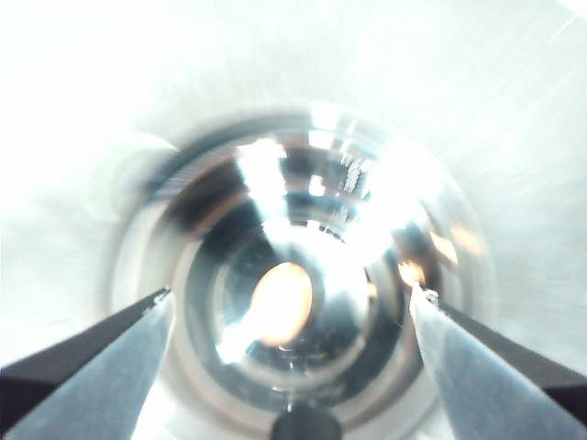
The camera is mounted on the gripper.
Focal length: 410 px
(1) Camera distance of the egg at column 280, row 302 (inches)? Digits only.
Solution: 13.4
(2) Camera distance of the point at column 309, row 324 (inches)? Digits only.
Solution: 13.1
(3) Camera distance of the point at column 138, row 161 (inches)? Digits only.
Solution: 11.2
